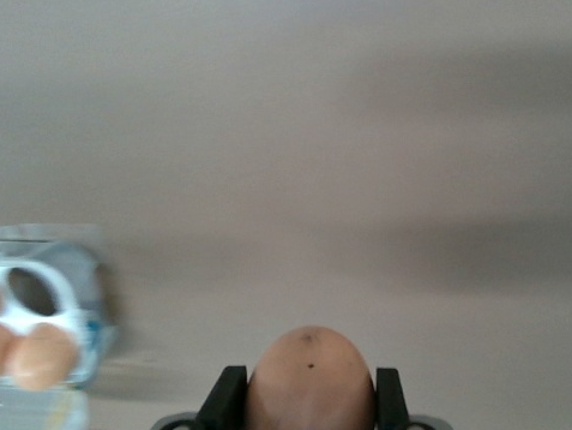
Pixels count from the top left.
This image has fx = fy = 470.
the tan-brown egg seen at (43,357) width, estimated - 1.8 in
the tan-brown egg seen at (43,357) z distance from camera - 11.9 in
